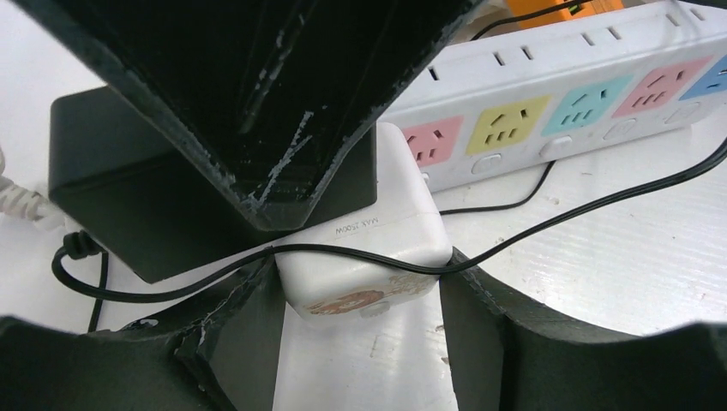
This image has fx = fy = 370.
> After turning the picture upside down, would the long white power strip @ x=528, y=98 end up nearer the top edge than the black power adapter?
no
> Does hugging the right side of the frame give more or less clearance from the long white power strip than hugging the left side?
less
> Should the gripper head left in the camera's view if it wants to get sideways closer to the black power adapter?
yes
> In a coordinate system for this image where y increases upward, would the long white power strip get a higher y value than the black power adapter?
yes
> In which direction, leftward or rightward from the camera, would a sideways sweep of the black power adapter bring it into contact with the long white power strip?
rightward
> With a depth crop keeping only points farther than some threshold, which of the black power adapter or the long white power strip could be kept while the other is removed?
the long white power strip
